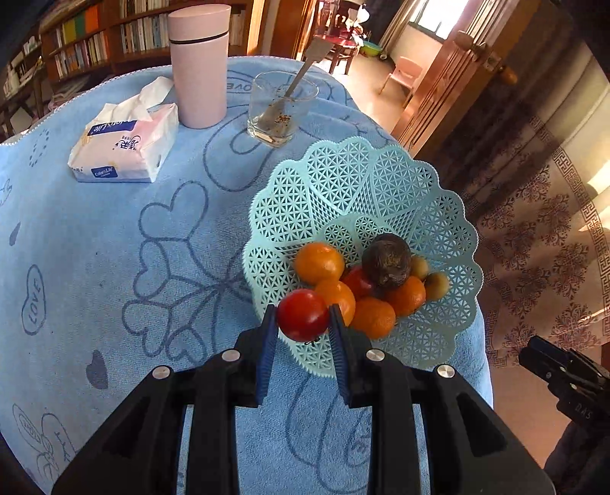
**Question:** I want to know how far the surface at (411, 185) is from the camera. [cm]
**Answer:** Approximately 21.6 centimeters.

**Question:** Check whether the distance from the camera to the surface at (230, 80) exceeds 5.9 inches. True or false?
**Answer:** True.

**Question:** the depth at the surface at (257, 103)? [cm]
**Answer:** Depth: 20.7 centimeters.

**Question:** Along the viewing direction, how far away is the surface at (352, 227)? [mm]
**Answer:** Looks like 226 millimeters.

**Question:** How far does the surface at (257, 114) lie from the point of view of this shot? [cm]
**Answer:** The surface at (257, 114) sits about 22.2 centimeters away.

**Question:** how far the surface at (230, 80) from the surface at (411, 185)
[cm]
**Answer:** I get 30.0 centimeters.

